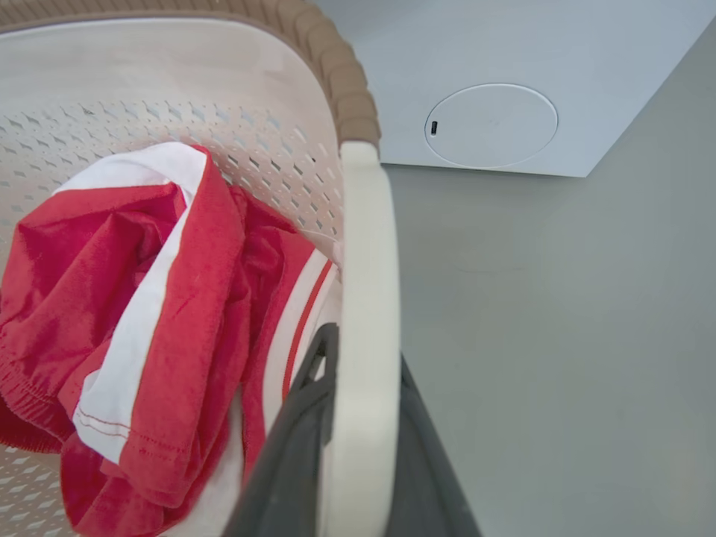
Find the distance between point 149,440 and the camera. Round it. 13 centimetres
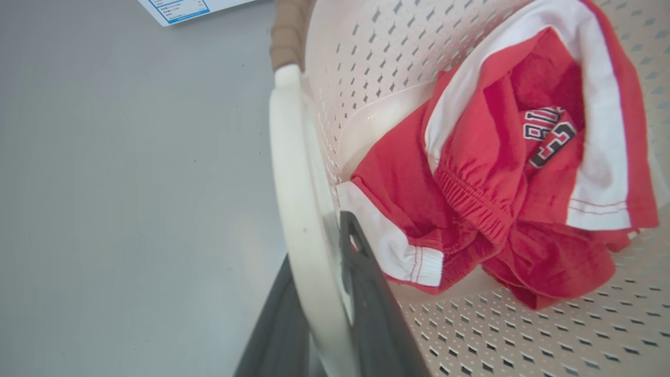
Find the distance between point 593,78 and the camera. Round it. 13 centimetres
